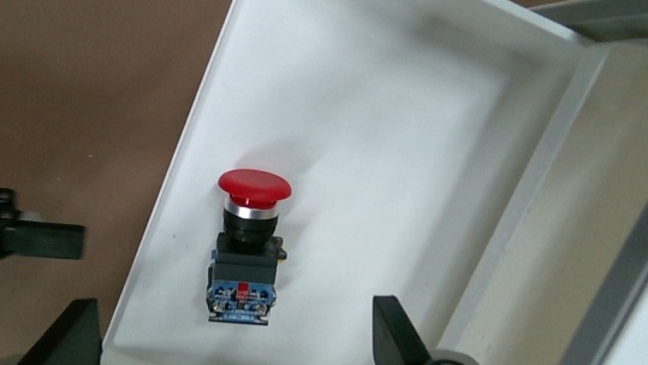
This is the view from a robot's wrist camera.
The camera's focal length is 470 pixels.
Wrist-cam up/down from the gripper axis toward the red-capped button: up
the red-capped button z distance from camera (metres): 0.236
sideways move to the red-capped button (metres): right: 0.006
